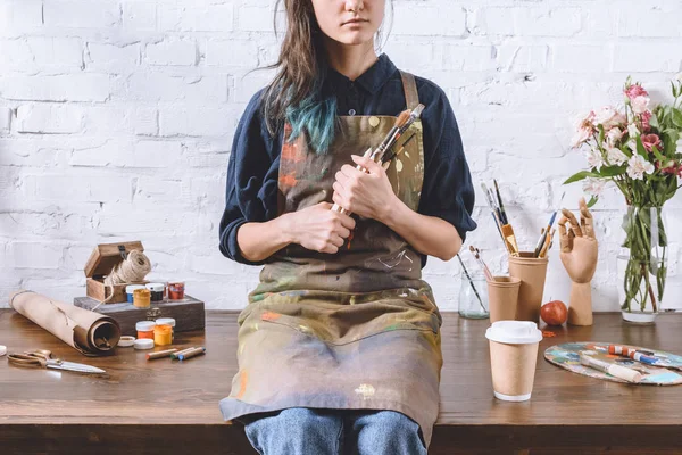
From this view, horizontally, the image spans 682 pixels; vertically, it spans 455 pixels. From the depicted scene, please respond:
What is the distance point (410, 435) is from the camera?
49.4 inches

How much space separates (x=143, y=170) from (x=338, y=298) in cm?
92

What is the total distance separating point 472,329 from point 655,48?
95cm

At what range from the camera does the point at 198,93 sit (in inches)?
88.0

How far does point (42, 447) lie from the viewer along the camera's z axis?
137 centimetres

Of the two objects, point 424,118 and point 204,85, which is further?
point 204,85

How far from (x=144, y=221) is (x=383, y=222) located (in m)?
0.96

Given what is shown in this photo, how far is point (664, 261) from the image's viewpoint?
6.91 feet

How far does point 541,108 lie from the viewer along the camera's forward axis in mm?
2271

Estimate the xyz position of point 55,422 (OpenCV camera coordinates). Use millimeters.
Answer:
(-480, 327, 1358)

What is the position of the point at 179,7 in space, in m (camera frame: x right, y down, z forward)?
(-0.44, -0.60, 2.21)

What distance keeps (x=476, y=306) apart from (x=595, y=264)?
1.08 ft

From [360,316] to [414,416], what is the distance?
0.31 metres

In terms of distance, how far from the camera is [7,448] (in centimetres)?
137

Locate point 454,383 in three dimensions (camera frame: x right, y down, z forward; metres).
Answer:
(0.22, 0.31, 1.61)

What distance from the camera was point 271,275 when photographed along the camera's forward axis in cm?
166

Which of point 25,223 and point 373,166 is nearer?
point 373,166

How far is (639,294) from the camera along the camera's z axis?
2131 millimetres

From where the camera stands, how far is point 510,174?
7.50ft

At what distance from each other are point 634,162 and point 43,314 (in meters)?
1.50

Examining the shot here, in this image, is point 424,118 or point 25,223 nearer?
point 424,118
